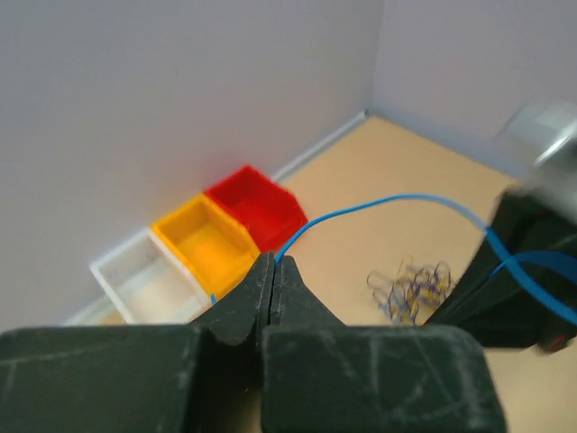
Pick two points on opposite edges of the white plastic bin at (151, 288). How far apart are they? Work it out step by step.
Actual size ~ 11.9 cm
Opposite edges: (117, 309), (181, 263)
Size in the image = sqrt((181 - 117)**2 + (309 - 263)**2) = 79 px
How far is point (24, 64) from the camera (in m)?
0.393
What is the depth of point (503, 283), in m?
0.222
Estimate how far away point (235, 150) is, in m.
0.710
